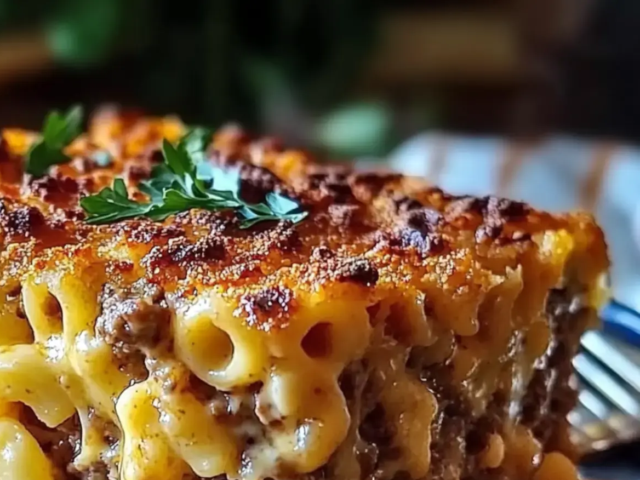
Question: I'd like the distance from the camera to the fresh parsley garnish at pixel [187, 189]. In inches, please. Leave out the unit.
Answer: 14.5

